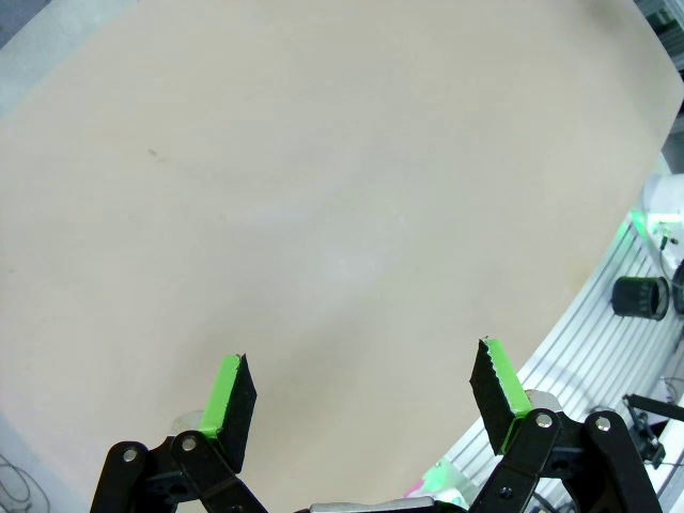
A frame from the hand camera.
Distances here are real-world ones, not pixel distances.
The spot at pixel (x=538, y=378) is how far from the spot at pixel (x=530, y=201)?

334mm

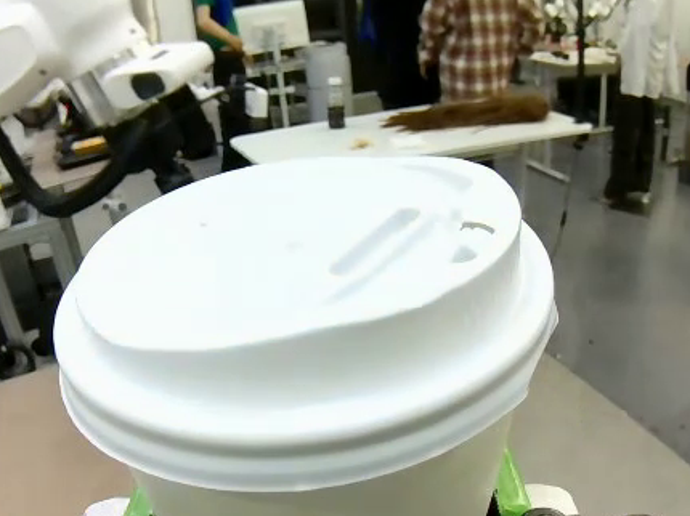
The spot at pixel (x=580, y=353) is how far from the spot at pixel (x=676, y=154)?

2937mm

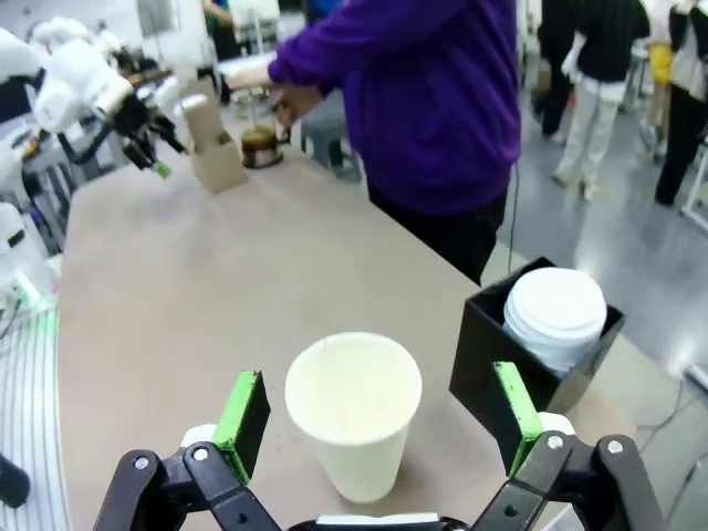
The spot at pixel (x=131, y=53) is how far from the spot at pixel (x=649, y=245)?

3244mm

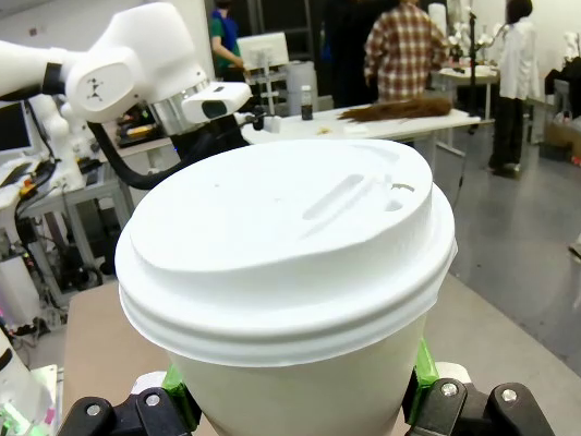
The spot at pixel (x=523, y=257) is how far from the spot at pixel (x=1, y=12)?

6424mm

